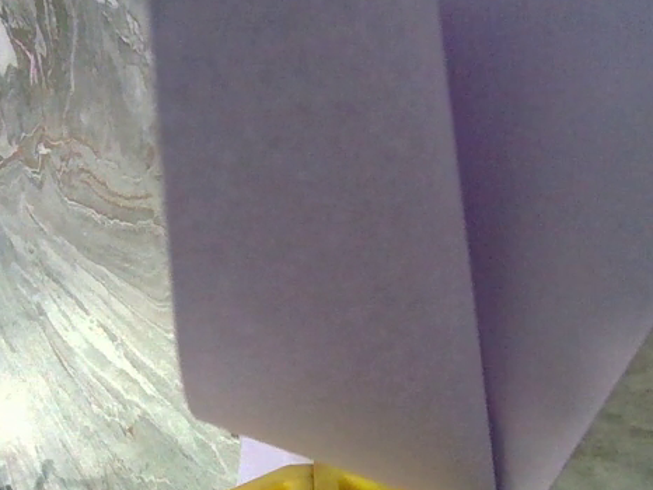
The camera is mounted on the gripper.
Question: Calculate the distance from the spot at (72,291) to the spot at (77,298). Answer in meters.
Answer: 0.005 meters

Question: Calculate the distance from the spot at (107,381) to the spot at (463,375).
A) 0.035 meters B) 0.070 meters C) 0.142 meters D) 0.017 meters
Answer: C

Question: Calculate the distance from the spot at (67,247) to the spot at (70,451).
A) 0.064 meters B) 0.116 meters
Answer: B

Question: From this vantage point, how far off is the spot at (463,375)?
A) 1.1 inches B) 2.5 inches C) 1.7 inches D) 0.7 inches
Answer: B

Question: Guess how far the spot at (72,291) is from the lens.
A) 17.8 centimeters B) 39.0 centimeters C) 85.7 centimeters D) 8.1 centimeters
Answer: A

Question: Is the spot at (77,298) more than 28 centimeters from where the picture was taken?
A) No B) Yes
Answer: A

